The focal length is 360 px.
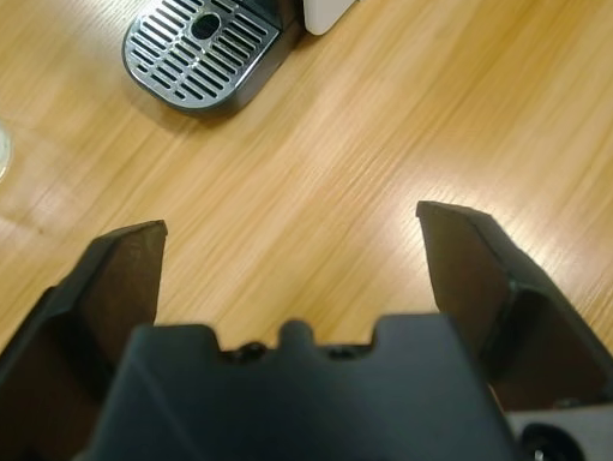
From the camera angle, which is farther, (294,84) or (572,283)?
(294,84)

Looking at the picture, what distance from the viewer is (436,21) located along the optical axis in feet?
0.778

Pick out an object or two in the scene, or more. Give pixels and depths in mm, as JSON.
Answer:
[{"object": "drip tray", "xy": [200, 40], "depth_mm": 217}]

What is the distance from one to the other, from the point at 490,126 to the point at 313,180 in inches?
4.33

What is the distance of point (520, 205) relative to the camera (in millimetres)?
210

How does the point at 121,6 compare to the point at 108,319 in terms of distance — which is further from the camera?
the point at 121,6

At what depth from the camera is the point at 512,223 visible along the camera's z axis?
8.21 inches

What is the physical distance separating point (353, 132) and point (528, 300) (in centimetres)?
16.8

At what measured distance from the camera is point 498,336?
0.085 meters

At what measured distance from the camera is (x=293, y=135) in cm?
22.7

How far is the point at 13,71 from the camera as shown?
0.248 m

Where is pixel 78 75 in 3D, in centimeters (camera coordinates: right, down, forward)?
(-15.8, -10.7, 24.5)

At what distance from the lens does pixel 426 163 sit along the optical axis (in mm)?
219

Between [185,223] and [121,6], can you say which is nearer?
[185,223]

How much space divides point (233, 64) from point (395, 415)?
21.5cm

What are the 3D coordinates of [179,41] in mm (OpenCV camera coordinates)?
(-77, -114, 218)

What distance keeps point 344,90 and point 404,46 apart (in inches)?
1.88

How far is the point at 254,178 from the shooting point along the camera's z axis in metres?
0.223
